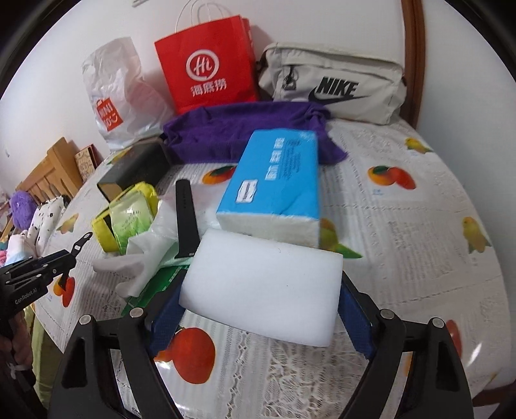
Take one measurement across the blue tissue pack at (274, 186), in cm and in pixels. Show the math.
Actual span: about 8.4 cm
Edges: (230, 182), (318, 190)
Span in the image = sqrt((318 - 230)^2 + (190 - 182)^2) = 88 px
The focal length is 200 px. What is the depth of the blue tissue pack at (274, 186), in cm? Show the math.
Distance from the camera = focal length * actual span / span in the image = 200 * 8.4 / 88 = 19.1 cm
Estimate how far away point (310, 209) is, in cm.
15.6
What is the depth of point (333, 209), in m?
0.223
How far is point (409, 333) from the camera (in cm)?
5.5
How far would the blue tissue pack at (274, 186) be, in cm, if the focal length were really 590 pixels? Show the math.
Distance from the camera = focal length * actual span / span in the image = 590 * 8.4 / 88 = 56.3 cm
